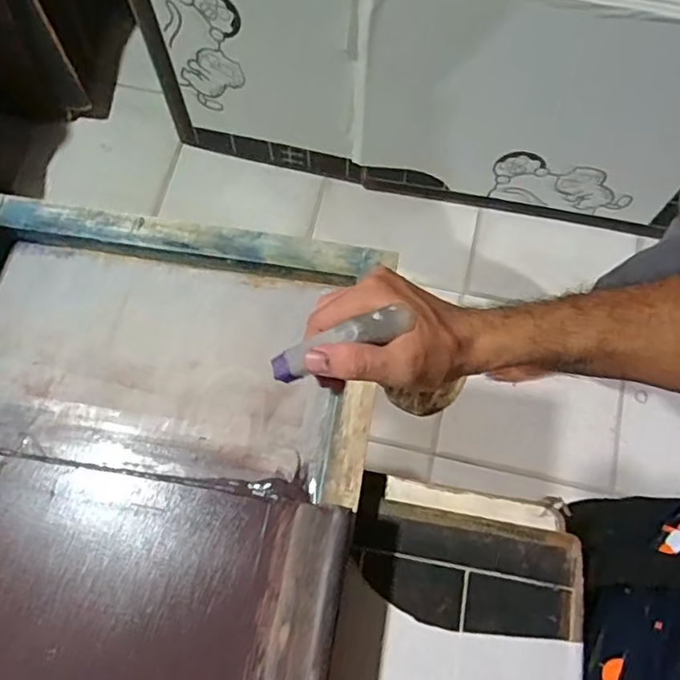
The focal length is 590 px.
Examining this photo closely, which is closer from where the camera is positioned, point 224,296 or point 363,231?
point 224,296

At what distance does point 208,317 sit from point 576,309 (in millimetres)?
390

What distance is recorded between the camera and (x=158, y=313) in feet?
2.097

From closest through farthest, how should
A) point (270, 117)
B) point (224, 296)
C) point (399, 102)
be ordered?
point (224, 296)
point (399, 102)
point (270, 117)

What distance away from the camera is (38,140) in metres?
1.523

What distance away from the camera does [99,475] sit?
0.583m

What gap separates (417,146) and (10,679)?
1207 mm

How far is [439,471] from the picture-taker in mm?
1324

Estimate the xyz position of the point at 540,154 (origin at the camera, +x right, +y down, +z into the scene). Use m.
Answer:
(0.443, -0.410, 1.302)

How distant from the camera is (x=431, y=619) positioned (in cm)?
54.7

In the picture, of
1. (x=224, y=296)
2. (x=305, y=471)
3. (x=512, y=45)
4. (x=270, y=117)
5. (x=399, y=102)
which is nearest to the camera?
(x=305, y=471)

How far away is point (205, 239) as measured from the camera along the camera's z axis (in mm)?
626

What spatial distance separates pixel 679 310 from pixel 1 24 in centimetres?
149.9

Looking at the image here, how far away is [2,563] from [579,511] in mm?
726

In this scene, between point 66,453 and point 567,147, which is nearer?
point 66,453

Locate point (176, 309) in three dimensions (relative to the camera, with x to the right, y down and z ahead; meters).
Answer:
(-0.177, -0.033, 0.641)

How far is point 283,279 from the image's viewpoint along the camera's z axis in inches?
25.32

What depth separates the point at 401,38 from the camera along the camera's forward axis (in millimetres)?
1094

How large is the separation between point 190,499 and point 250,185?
1.008 metres

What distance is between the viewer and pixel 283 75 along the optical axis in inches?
48.96

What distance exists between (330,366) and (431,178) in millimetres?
1183

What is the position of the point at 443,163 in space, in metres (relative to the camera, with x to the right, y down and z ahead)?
(0.244, -0.414, 1.389)

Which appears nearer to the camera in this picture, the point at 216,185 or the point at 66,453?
the point at 66,453
